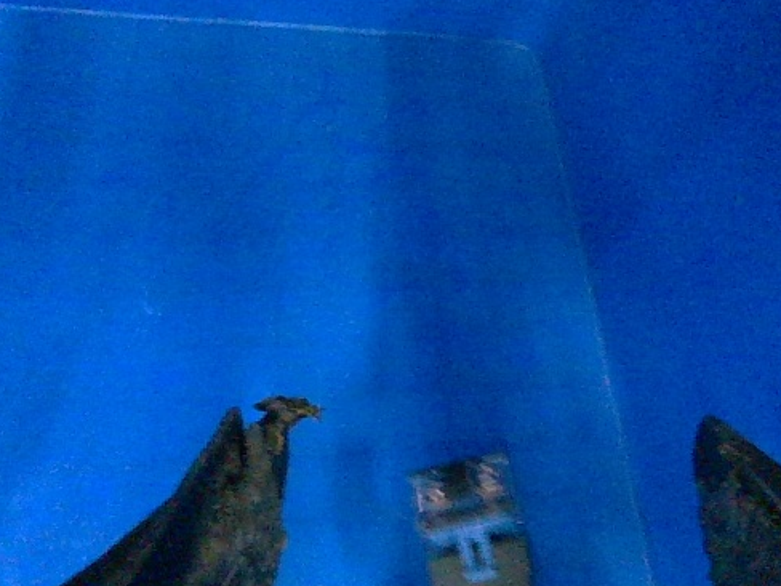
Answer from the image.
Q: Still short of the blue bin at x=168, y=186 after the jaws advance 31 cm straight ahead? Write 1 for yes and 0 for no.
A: 0
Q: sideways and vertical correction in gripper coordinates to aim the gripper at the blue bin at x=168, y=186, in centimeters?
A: Move the gripper 12.6 cm left and 3.0 cm down.
